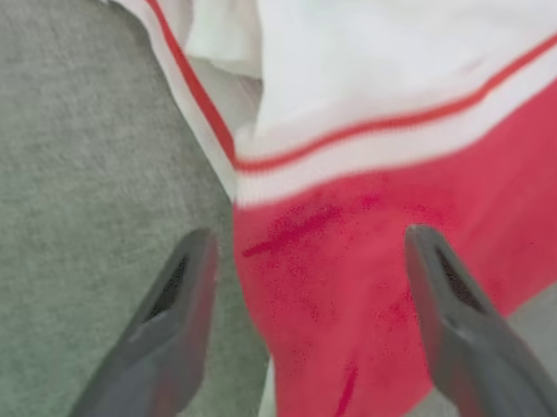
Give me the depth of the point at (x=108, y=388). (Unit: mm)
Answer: Estimated at 72 mm.
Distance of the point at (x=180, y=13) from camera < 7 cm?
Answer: no
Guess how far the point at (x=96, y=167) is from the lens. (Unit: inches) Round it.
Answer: About 5 in.
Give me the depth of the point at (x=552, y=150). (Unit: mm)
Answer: Roughly 172 mm from the viewpoint.
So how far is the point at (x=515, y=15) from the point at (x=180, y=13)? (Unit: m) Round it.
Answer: My estimate is 0.09 m.
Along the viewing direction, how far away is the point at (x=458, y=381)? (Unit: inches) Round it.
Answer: Close to 3 in.
